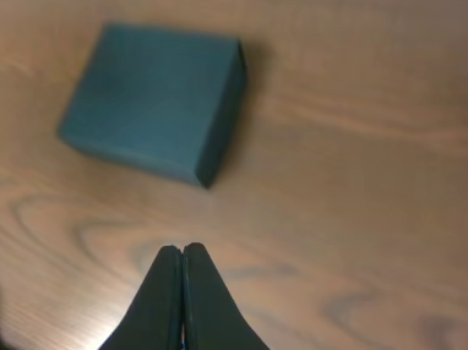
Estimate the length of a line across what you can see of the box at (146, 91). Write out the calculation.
Actual size ≈ 21.3 cm
Endpoints: (83, 73), (235, 117)
Size in the image = sqrt((235 - 83)^2 + (117 - 73)^2) = 158 px
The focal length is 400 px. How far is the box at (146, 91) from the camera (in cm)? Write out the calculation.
Distance = focal length * actual size / size in the image = 400 * 21.3 / 158 = 53.9 cm
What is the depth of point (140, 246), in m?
0.513
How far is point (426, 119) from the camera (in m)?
0.478
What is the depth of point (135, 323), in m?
0.062
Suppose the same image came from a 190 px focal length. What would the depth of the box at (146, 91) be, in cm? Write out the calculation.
Distance = focal length * actual size / size in the image = 190 * 21.3 / 158 = 25.6 cm
